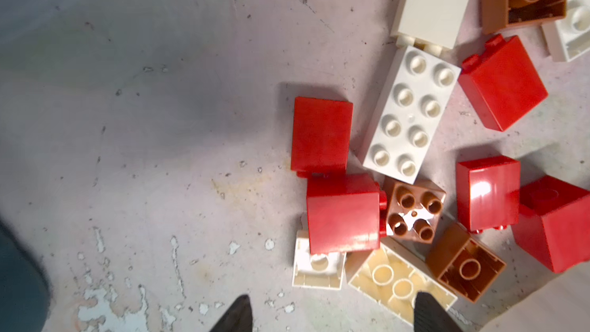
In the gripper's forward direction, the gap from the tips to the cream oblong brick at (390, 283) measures 4.8 centimeters.
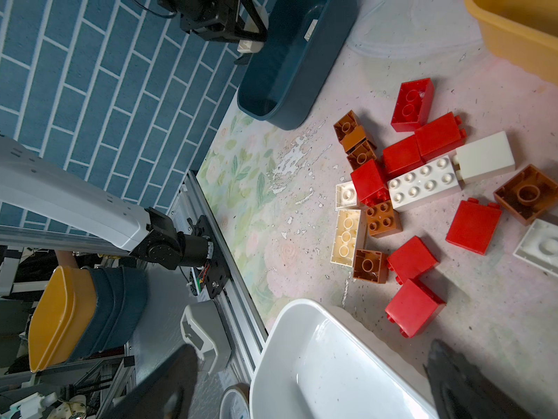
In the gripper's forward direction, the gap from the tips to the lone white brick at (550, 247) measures 8.9 centimeters.
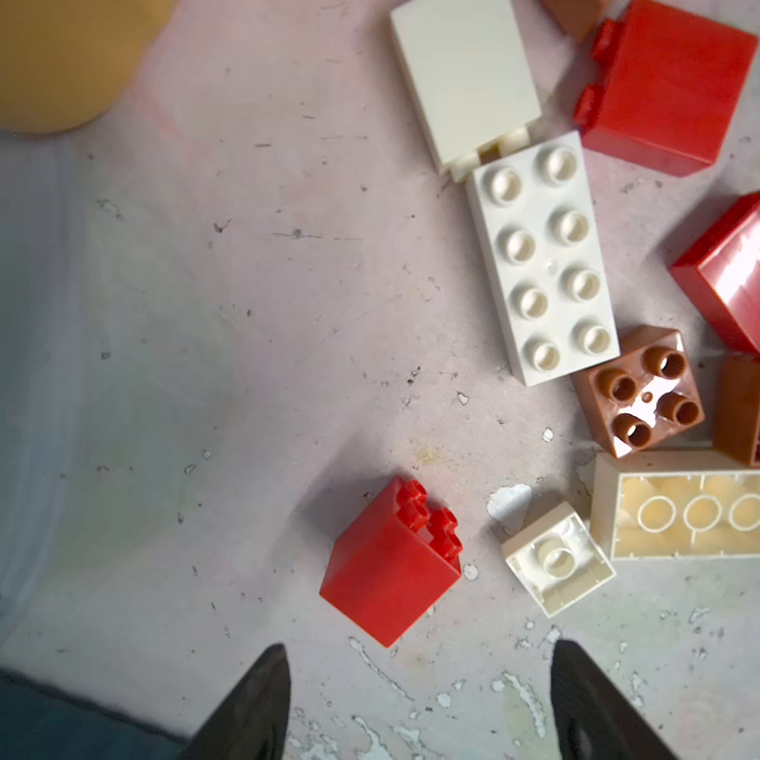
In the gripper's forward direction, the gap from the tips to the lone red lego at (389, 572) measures 4.2 centimeters.
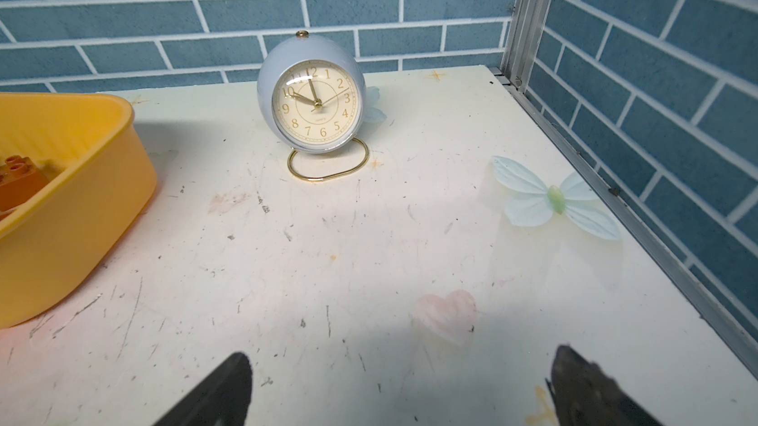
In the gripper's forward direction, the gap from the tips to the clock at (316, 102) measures 18.2 centimeters.
